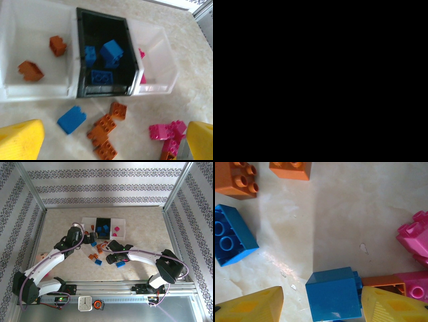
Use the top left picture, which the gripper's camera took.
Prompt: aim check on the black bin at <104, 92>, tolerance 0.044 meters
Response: no

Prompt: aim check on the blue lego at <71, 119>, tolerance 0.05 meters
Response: no

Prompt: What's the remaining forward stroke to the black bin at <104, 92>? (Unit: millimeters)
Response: Approx. 177 millimeters.

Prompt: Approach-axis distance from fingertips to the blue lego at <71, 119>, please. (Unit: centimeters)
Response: 11.8 centimeters.

